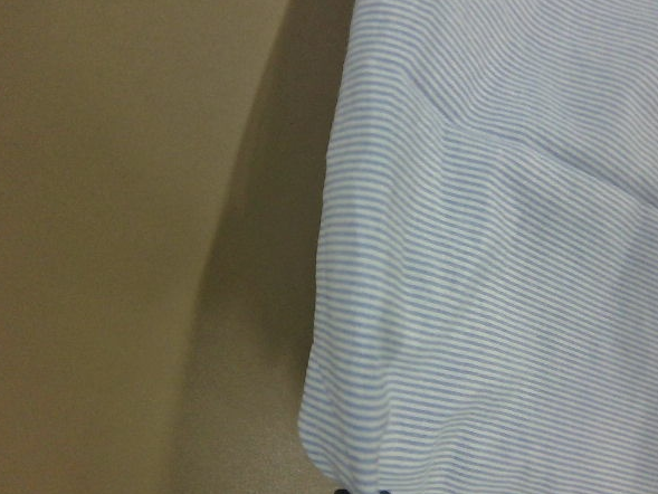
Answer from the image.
[INFO] deeper object, the surface at (368, 490) vs the surface at (467, 381): The surface at (467, 381).
[INFO] depth of the surface at (47, 200): 0.170 m.
[INFO] the surface at (78, 225) depth value: 0.173 m.
